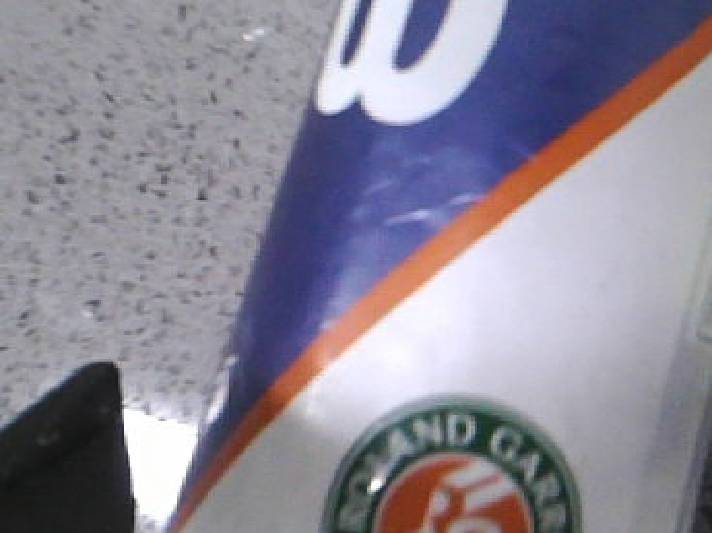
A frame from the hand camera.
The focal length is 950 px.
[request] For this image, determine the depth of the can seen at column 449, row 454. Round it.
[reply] Close to 11 cm.
